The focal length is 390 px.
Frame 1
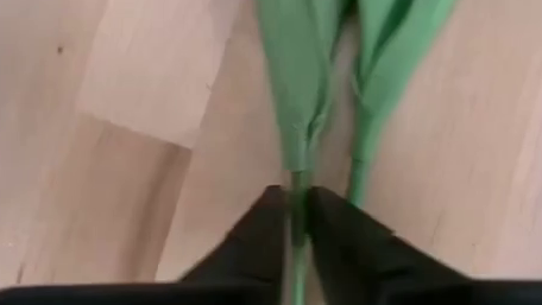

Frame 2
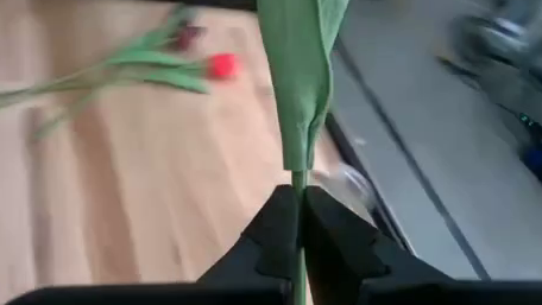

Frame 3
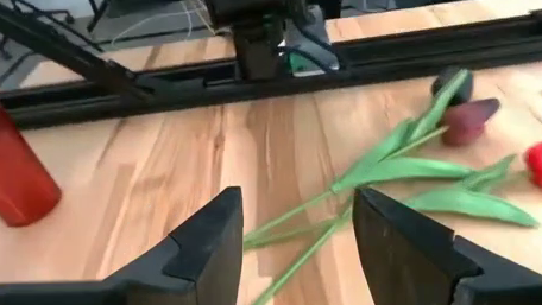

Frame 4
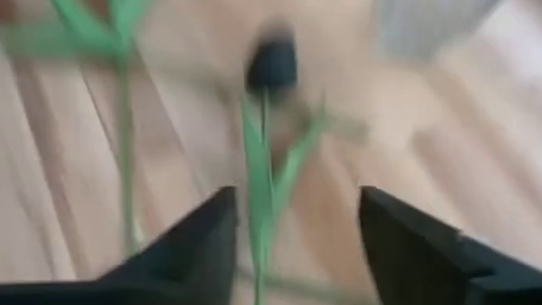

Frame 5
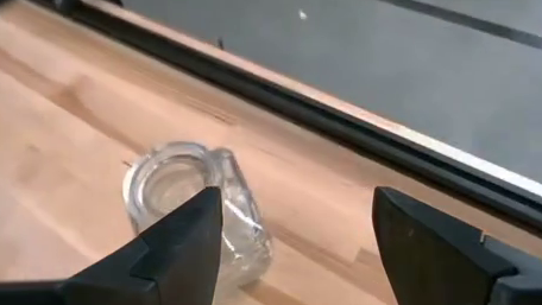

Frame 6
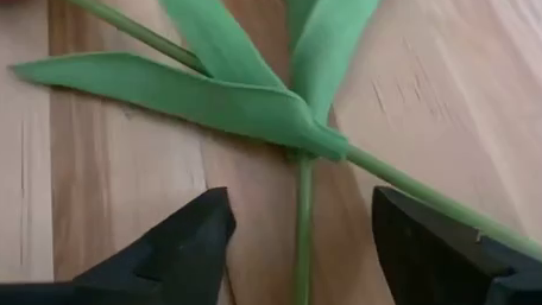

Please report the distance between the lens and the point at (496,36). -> approx. 13.2 cm
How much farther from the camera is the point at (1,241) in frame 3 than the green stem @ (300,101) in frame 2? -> 22.5 cm
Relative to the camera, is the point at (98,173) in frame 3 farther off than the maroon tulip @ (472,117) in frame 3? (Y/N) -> Y
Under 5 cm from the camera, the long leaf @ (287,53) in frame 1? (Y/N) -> N
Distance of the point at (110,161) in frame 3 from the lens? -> approx. 39.0 cm
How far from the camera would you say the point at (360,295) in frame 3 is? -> approx. 24.8 cm
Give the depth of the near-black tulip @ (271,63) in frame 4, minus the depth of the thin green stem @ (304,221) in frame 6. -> 15.0 cm
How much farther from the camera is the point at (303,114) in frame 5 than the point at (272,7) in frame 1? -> 24.3 cm
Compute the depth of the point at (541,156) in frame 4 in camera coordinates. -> approx. 26.1 cm
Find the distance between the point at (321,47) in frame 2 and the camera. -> approx. 10.3 cm
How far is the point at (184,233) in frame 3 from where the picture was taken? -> approx. 7.5 cm
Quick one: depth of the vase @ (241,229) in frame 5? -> approx. 20.0 cm
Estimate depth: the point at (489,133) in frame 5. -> approx. 131.0 cm
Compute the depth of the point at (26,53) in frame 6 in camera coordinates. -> approx. 12.2 cm
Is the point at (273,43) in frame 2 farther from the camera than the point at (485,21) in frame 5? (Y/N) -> N
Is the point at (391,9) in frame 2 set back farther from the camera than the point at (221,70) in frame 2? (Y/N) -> Y
